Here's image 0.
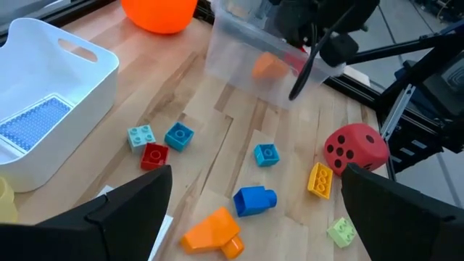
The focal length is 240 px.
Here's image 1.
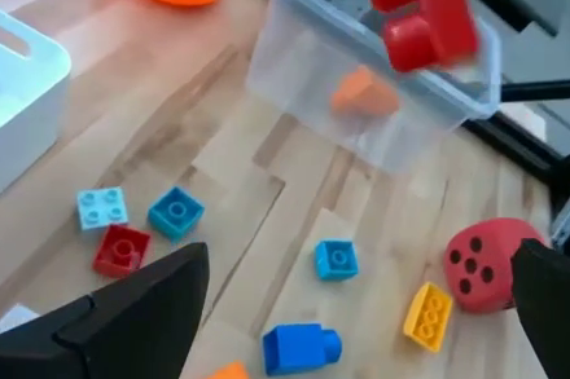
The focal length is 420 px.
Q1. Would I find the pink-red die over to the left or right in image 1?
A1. right

